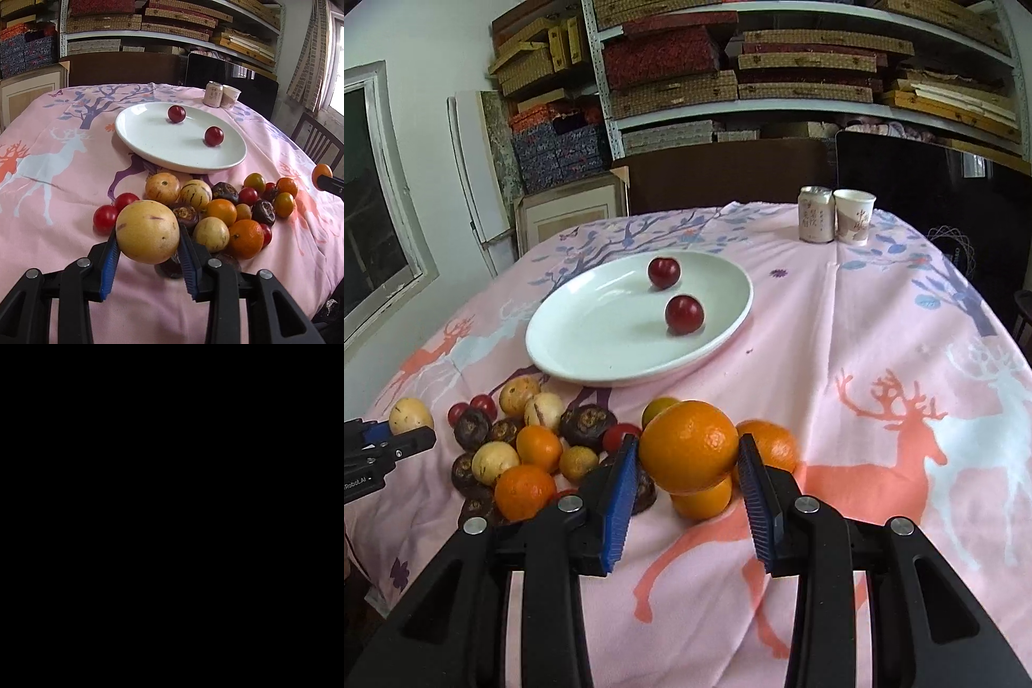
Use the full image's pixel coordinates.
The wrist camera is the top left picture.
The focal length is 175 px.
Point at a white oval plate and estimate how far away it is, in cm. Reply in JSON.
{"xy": [151, 142], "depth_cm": 31.1}
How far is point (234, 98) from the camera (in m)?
0.521
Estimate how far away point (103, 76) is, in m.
1.046
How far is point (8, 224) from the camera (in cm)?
15.8
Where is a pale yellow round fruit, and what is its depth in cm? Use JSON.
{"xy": [147, 231], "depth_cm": 9.2}
